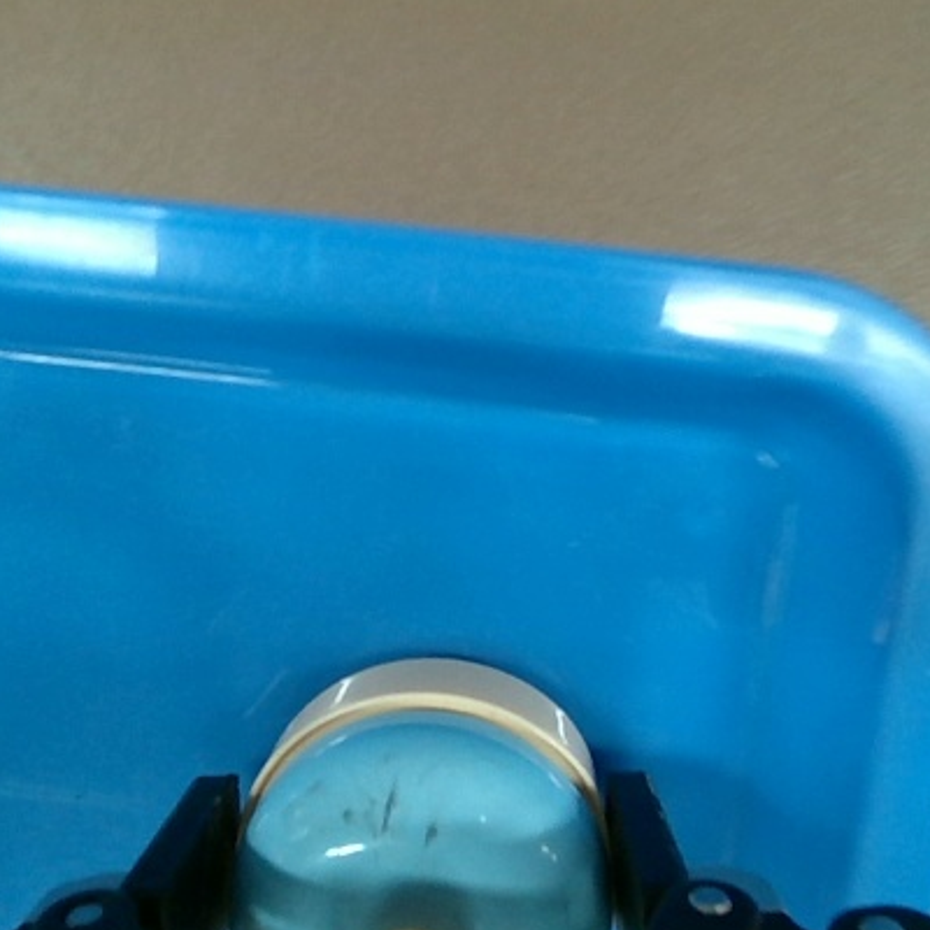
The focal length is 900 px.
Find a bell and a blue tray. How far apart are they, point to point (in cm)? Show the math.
Bell: at (424, 838), depth ≈ 12.2 cm
Blue tray: at (891, 524), depth ≈ 12.8 cm
Offset in the image plane ≈ 7.9 cm
Depth offset = 12.8 - 12.2 = 0.6 cm
Straight-line distance = sqrt(offset in the image plane^2 + depth offset^2) = sqrt(7.9^2 + 0.6^2) = 7.9 cm
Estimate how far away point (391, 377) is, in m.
0.147
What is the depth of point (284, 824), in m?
0.126
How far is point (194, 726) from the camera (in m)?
0.162
